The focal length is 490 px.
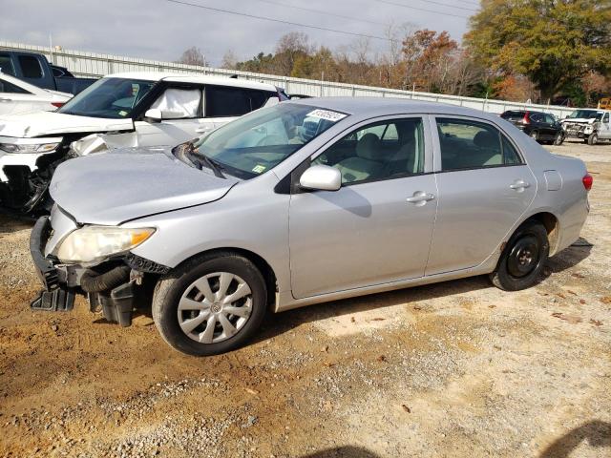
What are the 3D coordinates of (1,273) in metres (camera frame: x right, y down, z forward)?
(-2.73, 0.40, 4.42)

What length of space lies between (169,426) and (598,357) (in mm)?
3164

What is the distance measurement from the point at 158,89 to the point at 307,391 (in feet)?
15.5

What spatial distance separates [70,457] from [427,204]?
284 cm

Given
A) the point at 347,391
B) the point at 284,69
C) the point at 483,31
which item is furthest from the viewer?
the point at 284,69

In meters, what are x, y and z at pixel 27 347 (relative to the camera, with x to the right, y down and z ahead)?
(-1.85, 0.79, 3.28)

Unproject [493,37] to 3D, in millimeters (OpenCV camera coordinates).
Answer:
(17799, -18161, 46688)

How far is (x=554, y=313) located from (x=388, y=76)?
1836 inches

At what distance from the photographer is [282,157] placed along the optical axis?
3463 millimetres

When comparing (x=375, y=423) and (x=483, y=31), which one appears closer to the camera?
(x=375, y=423)

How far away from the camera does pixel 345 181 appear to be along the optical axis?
355 centimetres

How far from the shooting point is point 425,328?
400cm

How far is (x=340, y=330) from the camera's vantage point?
3850mm

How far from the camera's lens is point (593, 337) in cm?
406

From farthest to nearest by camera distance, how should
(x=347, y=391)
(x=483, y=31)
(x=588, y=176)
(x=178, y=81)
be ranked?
(x=483, y=31)
(x=178, y=81)
(x=588, y=176)
(x=347, y=391)

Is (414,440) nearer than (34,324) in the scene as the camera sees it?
Yes

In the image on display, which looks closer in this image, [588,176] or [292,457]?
[292,457]

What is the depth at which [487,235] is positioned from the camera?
427cm

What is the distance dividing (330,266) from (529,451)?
64.9 inches

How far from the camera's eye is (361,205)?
353 centimetres

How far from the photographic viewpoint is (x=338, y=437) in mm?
2693

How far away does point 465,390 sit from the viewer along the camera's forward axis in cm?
322

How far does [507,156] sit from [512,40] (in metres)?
48.0
